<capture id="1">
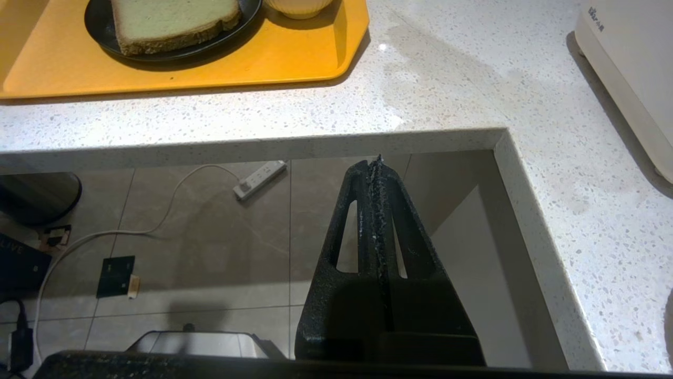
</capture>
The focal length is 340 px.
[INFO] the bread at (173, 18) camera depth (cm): 37
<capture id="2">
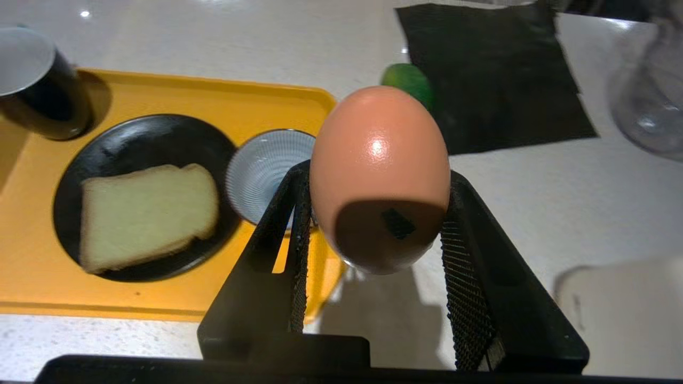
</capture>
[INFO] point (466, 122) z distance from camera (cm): 47
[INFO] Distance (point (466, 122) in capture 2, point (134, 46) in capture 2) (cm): 47
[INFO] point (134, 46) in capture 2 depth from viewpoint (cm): 47
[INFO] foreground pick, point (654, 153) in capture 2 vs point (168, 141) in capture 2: point (168, 141) in capture 2
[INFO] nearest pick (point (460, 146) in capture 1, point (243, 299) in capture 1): point (460, 146) in capture 1
